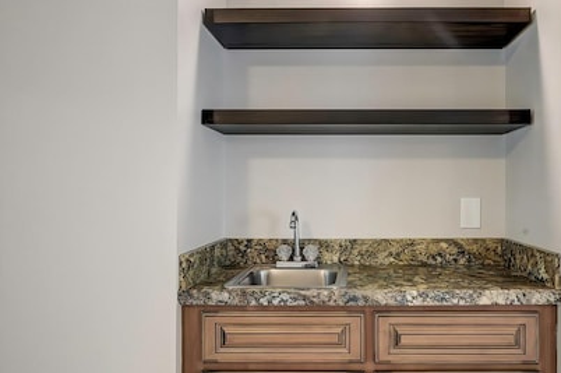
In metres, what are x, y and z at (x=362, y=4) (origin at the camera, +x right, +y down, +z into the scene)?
(0.35, -0.78, 1.99)

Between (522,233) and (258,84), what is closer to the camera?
(522,233)

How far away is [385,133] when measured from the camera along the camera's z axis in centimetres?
194

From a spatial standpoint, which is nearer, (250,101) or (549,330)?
(549,330)

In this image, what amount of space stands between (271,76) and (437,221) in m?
0.95

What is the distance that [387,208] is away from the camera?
6.60 feet

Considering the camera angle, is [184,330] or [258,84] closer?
[184,330]

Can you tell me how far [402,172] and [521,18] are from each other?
0.75m

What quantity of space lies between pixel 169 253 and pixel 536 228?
1253 mm

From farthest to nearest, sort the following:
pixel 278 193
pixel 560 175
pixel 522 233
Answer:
pixel 278 193
pixel 522 233
pixel 560 175

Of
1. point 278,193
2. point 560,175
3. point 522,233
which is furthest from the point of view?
point 278,193

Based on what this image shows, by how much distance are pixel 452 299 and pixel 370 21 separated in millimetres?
967

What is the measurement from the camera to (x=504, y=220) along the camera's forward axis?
1.94m

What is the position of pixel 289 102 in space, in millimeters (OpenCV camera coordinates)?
(45, -365, 2061)

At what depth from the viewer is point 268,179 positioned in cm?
207

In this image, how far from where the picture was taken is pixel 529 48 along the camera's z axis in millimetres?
1636

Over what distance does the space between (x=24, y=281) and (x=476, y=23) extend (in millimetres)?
1719

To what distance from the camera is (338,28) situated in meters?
1.72

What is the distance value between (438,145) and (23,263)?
1.58 m

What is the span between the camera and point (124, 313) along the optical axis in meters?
1.56

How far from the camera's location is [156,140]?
154cm

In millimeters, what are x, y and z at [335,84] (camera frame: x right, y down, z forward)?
(242, -441, 2027)

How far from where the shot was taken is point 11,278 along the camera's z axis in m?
1.61
